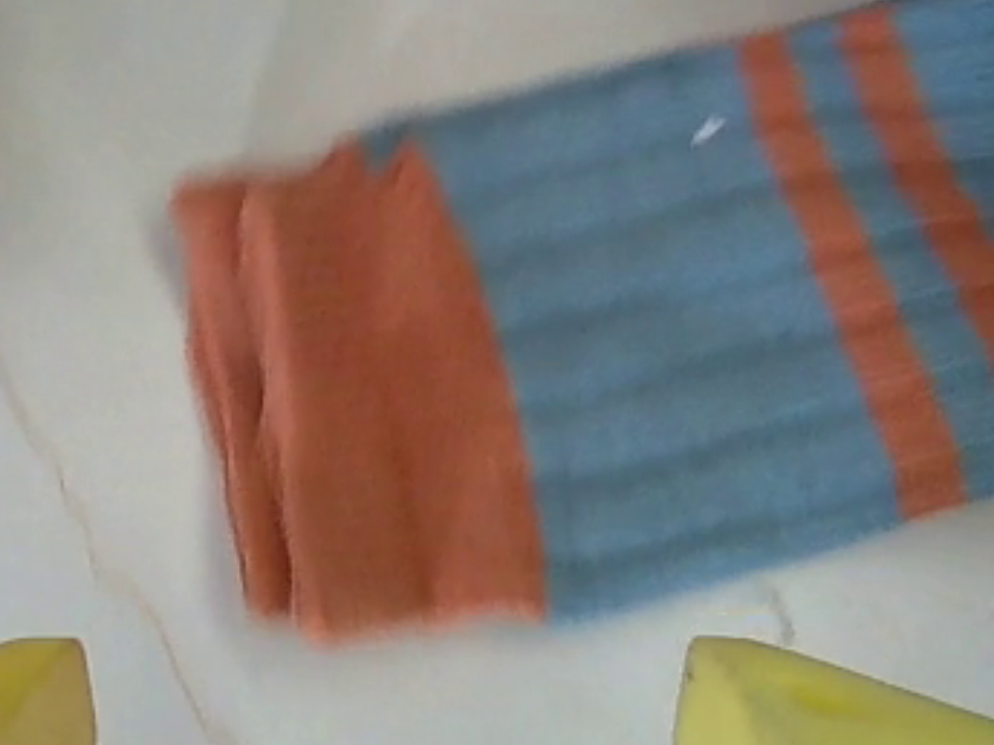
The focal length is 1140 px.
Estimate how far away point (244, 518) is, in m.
0.184
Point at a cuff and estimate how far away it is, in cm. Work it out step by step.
Position in the image: (359, 394)
Edges: (298, 167), (410, 624)
Span in pixels = √((410 - 298)² + (624 - 167)²) = 471 px
Physical span ≈ 7.9 cm
Distance from the camera = focal length × physical span / span in pixels = 1140 × 7.9 / 471 = 19.1 cm
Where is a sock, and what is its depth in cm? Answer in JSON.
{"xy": [810, 307], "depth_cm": 18.8}
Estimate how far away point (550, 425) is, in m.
0.185
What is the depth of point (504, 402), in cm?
18.6
